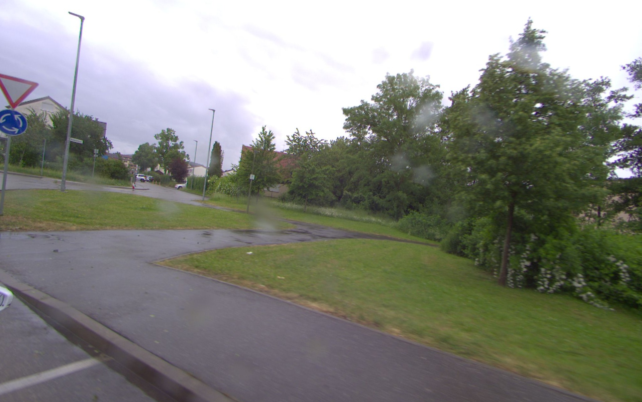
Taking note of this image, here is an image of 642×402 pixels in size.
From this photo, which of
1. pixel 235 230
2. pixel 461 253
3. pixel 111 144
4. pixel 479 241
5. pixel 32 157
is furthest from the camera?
pixel 111 144

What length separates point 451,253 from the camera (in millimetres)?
16467

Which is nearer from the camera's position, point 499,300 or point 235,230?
point 499,300

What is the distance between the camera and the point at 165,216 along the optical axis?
42.8 ft

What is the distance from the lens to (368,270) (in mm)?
8221

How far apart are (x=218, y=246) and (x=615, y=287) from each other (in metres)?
10.4

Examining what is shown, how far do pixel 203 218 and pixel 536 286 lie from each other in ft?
41.6

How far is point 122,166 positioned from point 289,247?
129 feet

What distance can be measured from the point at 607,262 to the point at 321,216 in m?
22.9

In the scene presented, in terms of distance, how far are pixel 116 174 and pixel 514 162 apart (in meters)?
44.0

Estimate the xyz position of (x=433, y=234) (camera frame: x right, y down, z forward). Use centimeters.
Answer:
(794, 166, 2353)

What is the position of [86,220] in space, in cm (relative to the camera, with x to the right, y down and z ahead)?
(-680, 29, 951)

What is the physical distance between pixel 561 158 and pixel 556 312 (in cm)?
394

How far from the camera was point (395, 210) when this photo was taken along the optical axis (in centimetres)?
3914

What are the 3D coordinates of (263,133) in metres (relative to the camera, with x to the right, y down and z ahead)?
(-6.10, -7.63, 34.31)

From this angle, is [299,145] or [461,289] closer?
[461,289]

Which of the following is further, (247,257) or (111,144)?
(111,144)

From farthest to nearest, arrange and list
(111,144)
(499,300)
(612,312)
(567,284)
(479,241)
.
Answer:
(111,144) → (479,241) → (567,284) → (612,312) → (499,300)

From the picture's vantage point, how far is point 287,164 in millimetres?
52140

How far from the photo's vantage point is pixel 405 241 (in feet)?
66.5

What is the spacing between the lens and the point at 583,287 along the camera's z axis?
856cm

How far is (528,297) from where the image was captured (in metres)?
8.11

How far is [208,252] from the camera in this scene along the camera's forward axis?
7.91 metres
